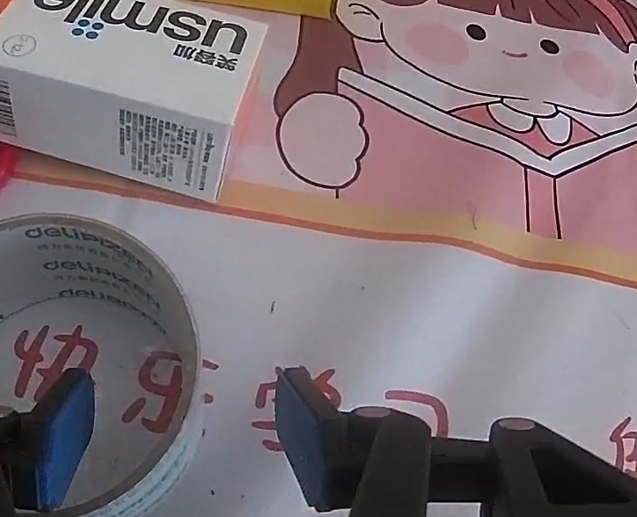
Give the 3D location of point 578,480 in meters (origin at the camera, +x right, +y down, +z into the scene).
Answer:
(0.037, 0.030, 0.082)

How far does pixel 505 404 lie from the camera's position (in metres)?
0.202

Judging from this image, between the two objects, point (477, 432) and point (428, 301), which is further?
point (428, 301)

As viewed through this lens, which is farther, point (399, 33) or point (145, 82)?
point (399, 33)

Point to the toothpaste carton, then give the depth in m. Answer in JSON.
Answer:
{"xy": [62, 64], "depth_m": 0.186}

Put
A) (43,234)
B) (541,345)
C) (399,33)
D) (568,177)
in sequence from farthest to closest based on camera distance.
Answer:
(399,33) > (568,177) > (541,345) > (43,234)

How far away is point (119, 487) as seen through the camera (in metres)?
0.133

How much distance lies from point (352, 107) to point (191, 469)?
14.9 centimetres

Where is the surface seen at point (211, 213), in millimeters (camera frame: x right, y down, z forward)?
(-36, -15, 222)

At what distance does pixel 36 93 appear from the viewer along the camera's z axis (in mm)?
188

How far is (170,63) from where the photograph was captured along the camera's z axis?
0.196 metres

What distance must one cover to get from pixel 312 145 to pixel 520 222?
8.3 centimetres

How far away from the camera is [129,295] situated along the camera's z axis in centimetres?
19.1

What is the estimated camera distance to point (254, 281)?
0.212m

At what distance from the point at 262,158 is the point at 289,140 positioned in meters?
0.014

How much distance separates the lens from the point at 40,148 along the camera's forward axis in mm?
211

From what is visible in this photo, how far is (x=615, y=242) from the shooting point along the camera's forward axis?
0.239 meters

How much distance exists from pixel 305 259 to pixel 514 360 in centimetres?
7.8
